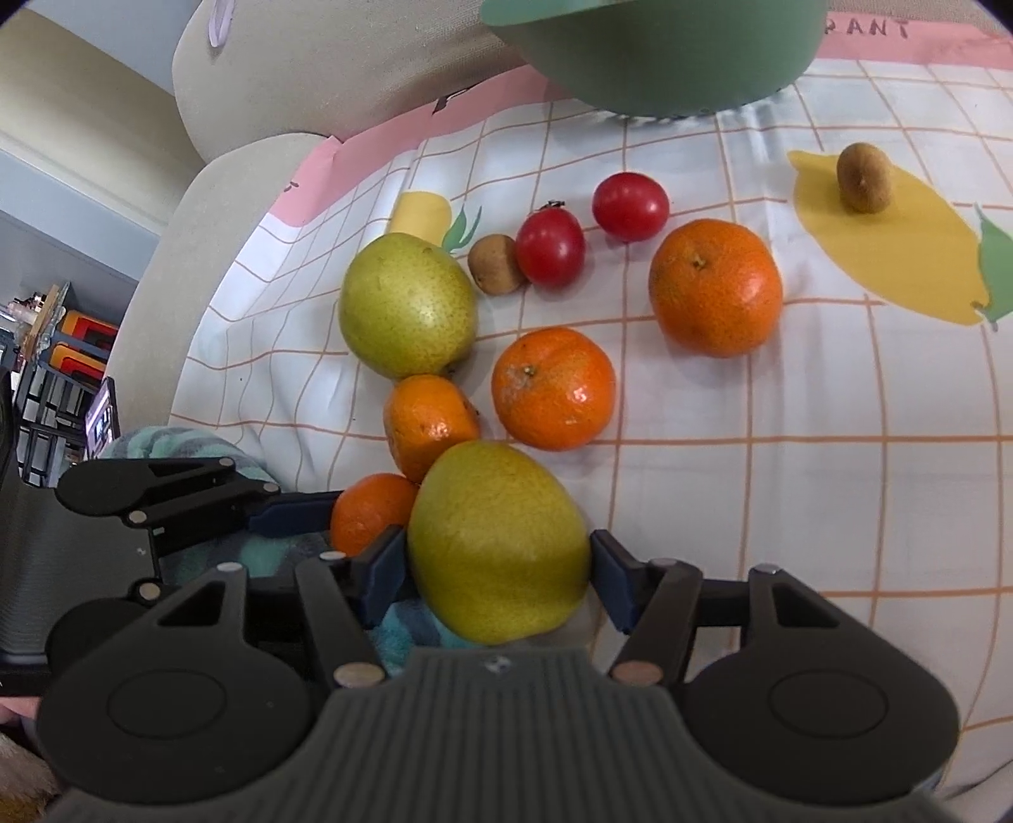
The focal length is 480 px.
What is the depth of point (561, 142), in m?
0.23
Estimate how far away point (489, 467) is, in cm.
12.8
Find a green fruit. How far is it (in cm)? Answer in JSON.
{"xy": [497, 535], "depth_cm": 11.5}
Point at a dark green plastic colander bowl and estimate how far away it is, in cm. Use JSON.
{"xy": [641, 58], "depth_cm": 14.5}
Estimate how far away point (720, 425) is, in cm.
15.1
